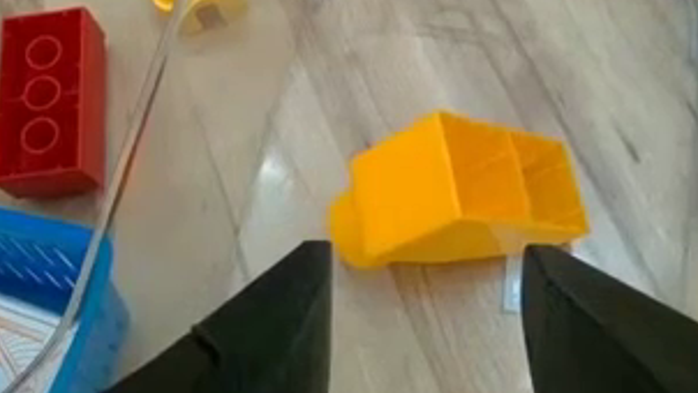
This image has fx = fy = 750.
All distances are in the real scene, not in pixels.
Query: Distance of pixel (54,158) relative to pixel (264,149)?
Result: 7.1 centimetres
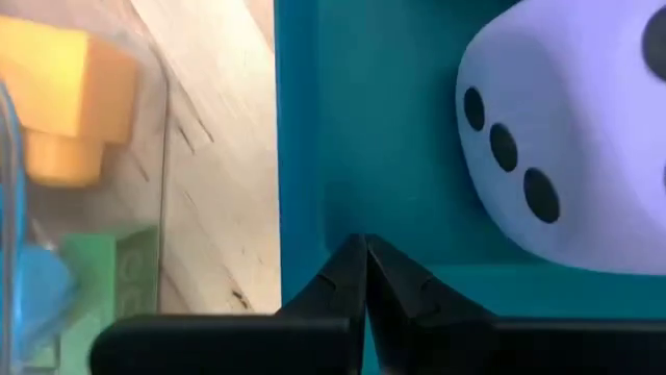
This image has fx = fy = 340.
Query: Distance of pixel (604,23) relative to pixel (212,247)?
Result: 15.9 centimetres
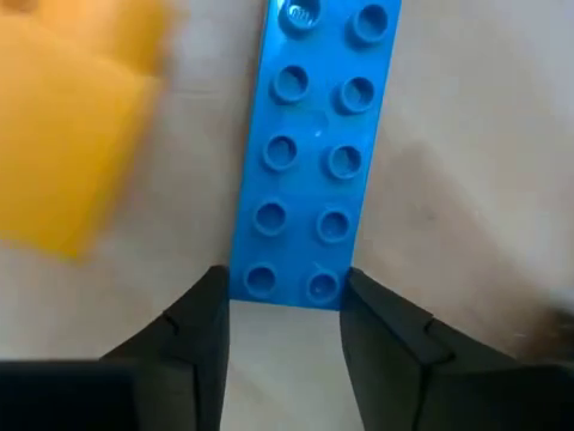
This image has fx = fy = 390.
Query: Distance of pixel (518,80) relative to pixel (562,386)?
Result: 12.0 centimetres
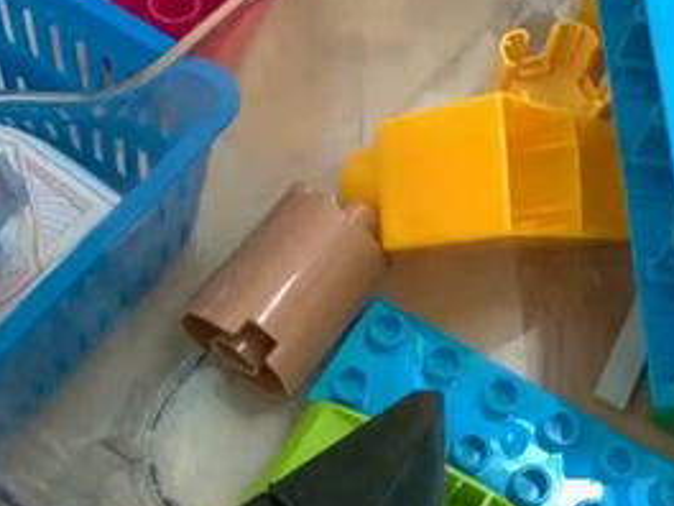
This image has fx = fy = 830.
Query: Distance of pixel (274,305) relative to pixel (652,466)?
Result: 9.9 centimetres
